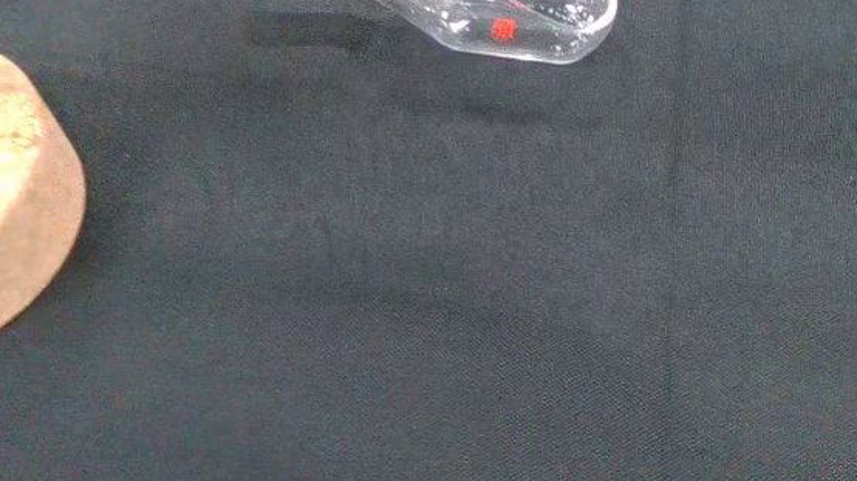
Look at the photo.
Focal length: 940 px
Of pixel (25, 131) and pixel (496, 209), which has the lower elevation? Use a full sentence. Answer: The one that's lower is pixel (496, 209).
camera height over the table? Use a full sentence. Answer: The camera is 21 cm above the table.
